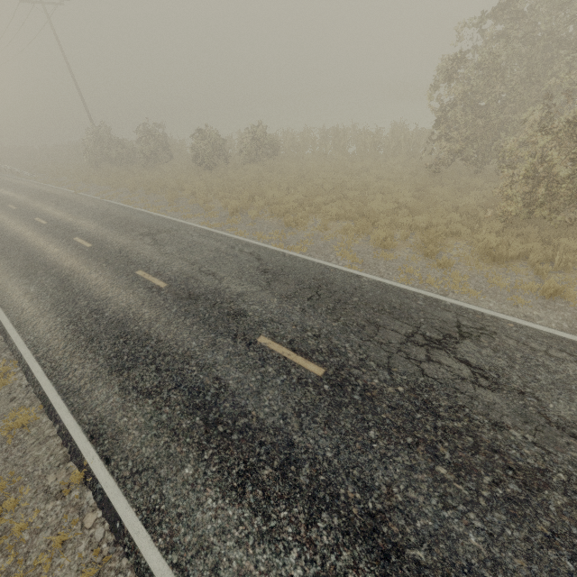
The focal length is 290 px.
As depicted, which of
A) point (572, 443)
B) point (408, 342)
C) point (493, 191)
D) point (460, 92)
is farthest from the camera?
point (460, 92)

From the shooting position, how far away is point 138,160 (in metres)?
26.9

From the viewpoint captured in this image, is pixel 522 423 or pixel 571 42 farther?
pixel 571 42

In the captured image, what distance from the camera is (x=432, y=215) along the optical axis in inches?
417

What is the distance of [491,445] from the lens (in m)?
4.32

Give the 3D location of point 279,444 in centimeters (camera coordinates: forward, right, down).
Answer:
(473, -14, 255)

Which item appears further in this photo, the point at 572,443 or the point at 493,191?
the point at 493,191

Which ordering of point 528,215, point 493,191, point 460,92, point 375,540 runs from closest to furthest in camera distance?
point 375,540 < point 528,215 < point 493,191 < point 460,92

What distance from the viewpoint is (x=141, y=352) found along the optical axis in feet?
22.4

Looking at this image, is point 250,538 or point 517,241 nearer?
point 250,538

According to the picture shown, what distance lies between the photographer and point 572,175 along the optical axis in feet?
24.6

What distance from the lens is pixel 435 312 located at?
6.81m

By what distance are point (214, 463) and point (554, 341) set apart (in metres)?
6.86

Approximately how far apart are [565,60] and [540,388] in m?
13.0

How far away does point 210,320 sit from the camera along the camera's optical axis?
24.3 ft

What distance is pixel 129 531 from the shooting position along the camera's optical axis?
13.5ft

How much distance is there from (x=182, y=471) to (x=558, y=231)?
11.7 metres

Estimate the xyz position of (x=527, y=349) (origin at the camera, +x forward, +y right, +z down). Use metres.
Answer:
(5.68, 4.71, 1.20)

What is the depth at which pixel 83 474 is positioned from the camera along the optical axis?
4.89 metres

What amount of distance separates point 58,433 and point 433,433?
22.6ft

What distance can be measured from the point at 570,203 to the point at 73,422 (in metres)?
13.4

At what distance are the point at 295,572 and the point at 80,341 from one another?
23.2ft

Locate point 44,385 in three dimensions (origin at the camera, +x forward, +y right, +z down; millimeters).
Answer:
(6500, -5495, 2184)
